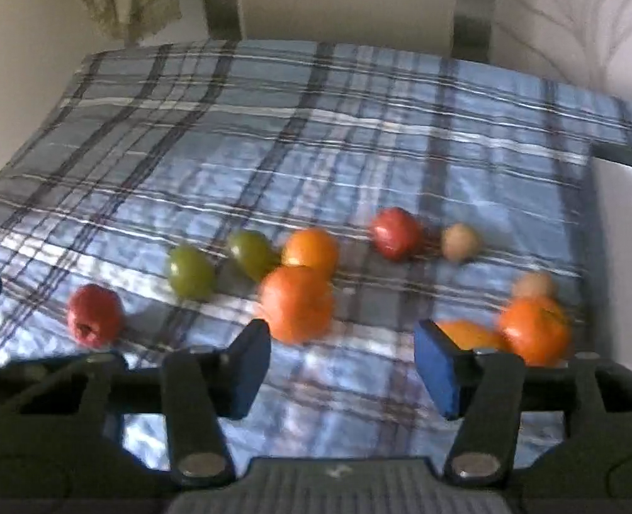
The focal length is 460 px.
- How far away from the viewer does the point at (12, 96) sit? (Unit: millimeters) Roughly is fine. Answer in a sentence.
- The depth is 471 mm.
- How far away from the viewer does the point at (342, 490) sit? (Unit: millimeters) Roughly is fine. Answer in a sentence.
- The depth is 54 mm.
- How far away from the viewer does the point at (242, 300) sit? (Unit: millimeters) Roughly is fine. Answer in a sentence.
- The depth is 264 mm.
